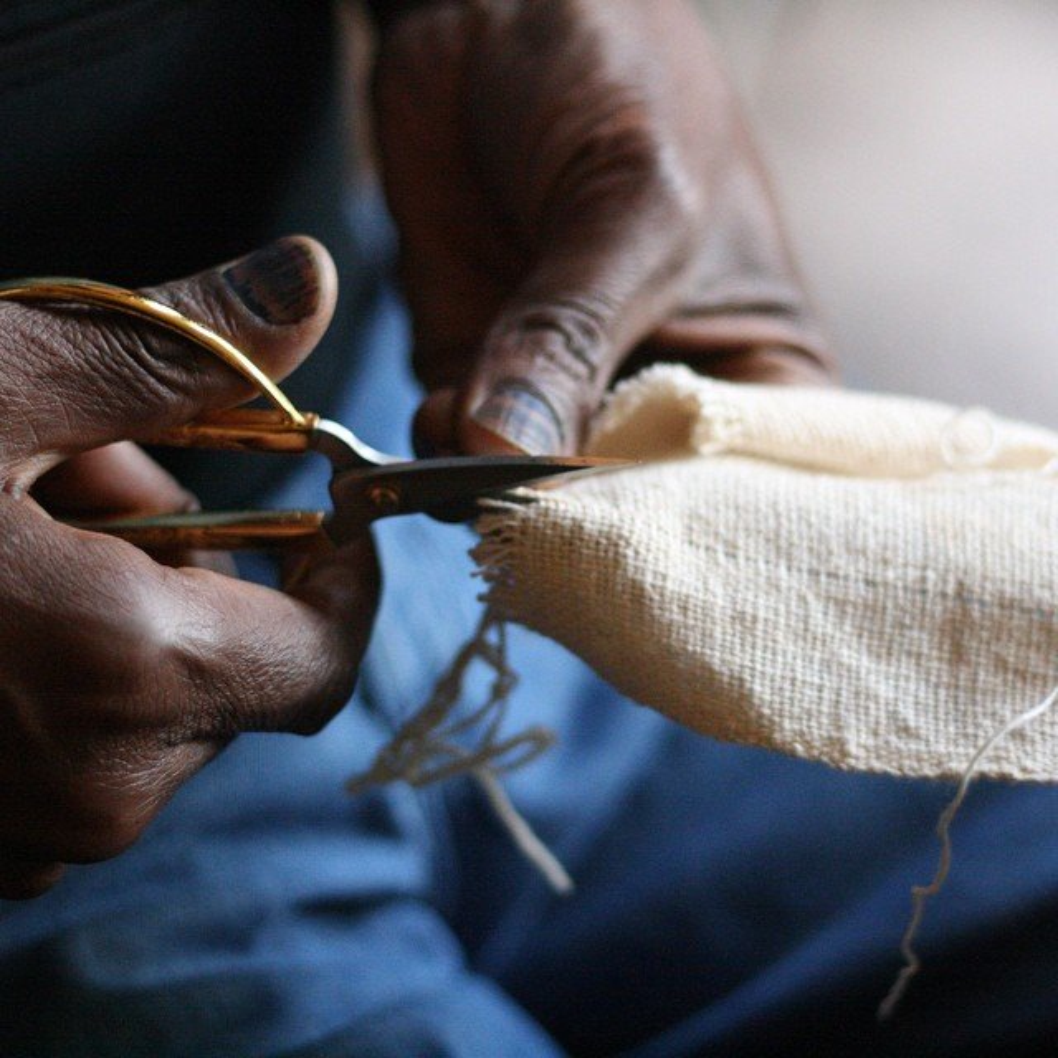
Question: will need to grip the scissor blade at (443, 486), how wide is it
In centimeters, please. Roughly is fine. Don't use digits.
Answer: one centimetre

Question: How long is the scissor blade at (443, 486), measured along its longest visible side, in centimeters? Roughly is fine. Don't use digits.
Answer: five centimetres

